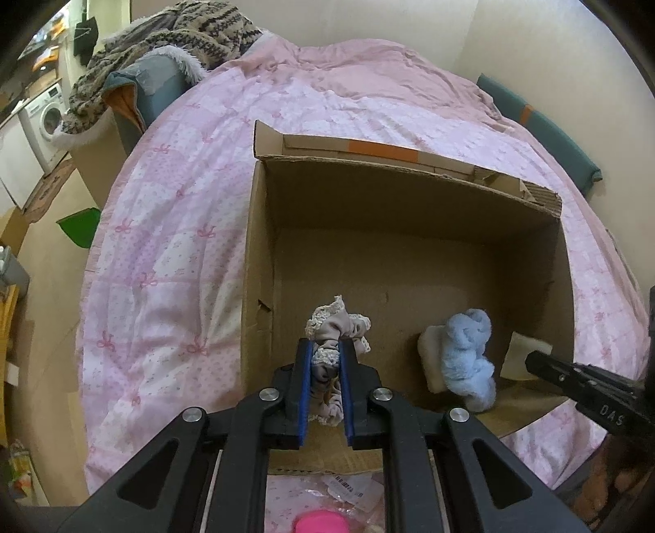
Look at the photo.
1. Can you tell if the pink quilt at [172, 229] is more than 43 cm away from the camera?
No.
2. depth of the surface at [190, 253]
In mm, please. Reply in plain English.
Along the camera's viewing axis, the surface at [190, 253] is 248 mm out.
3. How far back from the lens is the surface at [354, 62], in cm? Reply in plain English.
The estimated depth of the surface at [354, 62] from the camera is 90.0 cm.
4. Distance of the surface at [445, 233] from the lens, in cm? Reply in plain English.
Relative to the camera, the surface at [445, 233] sits at a depth of 23.8 cm.
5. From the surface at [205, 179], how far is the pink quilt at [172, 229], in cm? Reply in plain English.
The surface at [205, 179] and the pink quilt at [172, 229] are 9.3 cm apart.
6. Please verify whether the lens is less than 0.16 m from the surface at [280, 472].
Yes.
